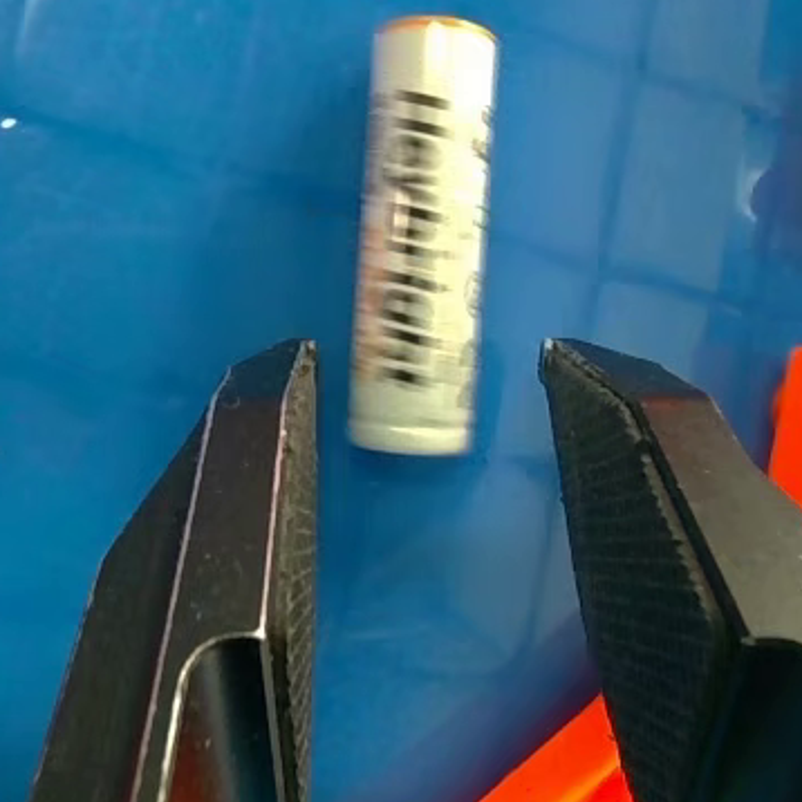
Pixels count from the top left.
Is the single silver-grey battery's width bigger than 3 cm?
No
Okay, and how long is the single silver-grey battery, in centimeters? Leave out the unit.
5.3
